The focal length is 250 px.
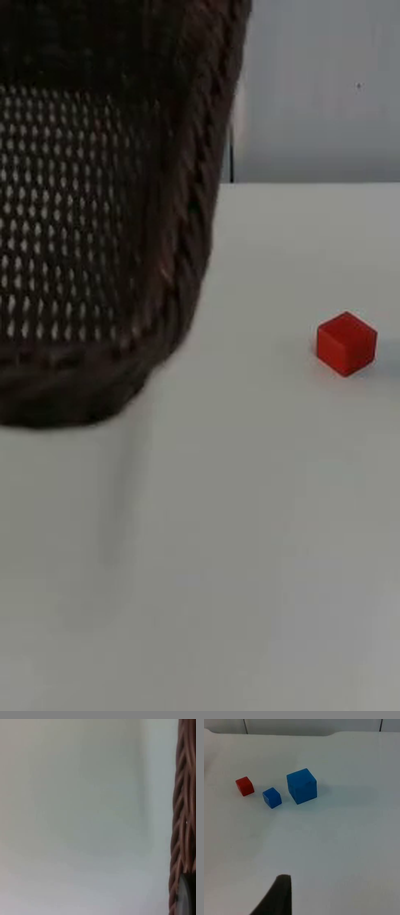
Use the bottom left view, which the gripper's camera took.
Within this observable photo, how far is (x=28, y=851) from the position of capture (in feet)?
0.994

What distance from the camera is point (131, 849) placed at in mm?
351

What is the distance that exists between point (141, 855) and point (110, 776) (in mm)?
122

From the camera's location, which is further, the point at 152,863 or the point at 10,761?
the point at 152,863

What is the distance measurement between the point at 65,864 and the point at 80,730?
6.56 inches

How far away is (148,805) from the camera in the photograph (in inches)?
13.79

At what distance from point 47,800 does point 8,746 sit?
0.072 meters

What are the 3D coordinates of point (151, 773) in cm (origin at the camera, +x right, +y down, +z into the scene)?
(7.5, -6.1, 34.8)

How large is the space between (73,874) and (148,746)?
0.652 ft

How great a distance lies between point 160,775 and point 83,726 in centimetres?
12.6

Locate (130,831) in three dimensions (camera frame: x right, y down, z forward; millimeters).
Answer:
(46, 20, 345)

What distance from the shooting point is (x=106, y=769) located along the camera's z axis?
12.70 inches

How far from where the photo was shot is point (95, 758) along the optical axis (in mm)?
316

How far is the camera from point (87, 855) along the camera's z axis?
330 millimetres

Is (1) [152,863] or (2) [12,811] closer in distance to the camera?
(2) [12,811]

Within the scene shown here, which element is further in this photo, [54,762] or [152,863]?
[152,863]

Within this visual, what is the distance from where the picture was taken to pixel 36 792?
0.977 feet

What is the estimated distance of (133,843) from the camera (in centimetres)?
35.0

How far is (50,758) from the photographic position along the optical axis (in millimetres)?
299

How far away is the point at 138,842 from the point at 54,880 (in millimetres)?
126

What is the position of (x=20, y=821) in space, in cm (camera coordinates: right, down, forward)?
(-9.0, 0.5, 29.6)
